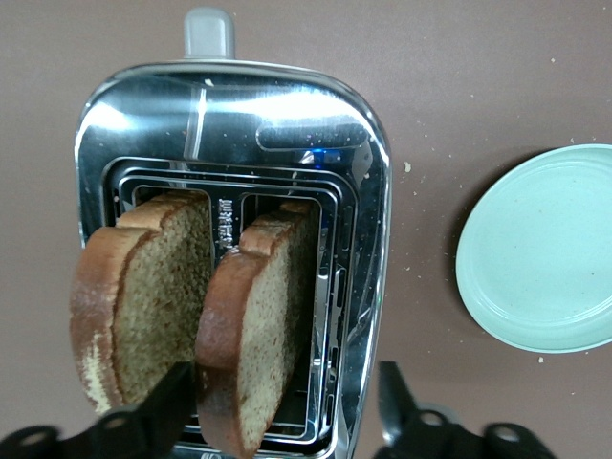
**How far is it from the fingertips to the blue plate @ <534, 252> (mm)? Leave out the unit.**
290

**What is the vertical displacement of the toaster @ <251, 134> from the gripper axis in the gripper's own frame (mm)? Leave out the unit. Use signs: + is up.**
+105

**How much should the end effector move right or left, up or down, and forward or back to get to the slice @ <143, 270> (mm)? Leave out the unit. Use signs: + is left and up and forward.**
(+59, +48, -6)

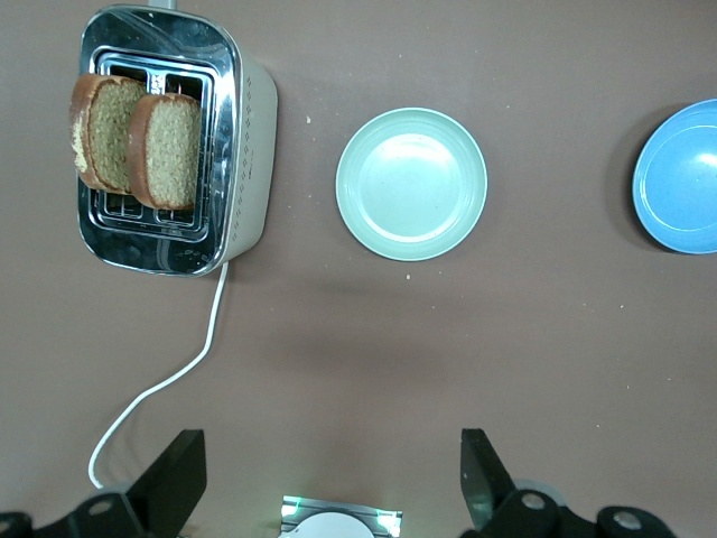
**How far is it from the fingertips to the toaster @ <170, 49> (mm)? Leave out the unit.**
386

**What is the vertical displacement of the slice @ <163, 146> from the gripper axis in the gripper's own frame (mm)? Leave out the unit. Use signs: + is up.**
+157

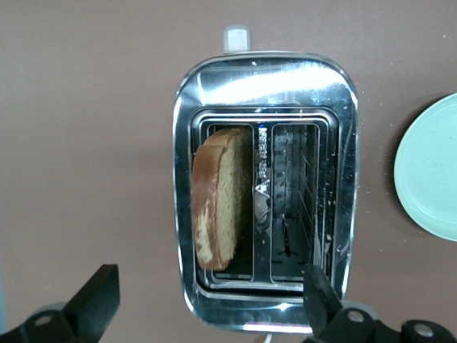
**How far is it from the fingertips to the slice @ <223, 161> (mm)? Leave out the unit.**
86

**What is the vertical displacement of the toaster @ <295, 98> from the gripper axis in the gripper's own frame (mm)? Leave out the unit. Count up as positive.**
+97

